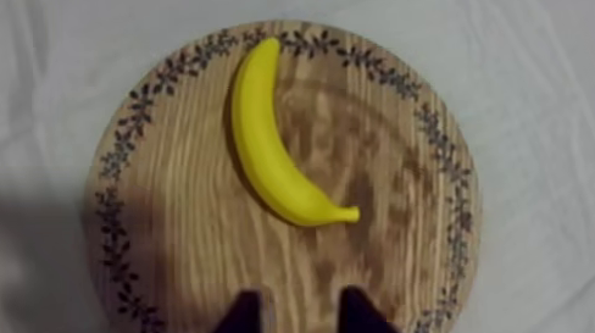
### What's the depth of the banana seen at (270,145) in this frame? I need it in m.
0.367 m

### Is it point (577,14) or point (155,14) that's closer to the camera?
point (155,14)

### What distance is point (539,88) from the camera at? I need it in m.
0.451 m

### Guess how far point (157,314) is from the lens. I need it in m.
0.359 m

### What distance is there between point (577,14) and the banana seen at (270,145)? I need it in m.
0.415 m

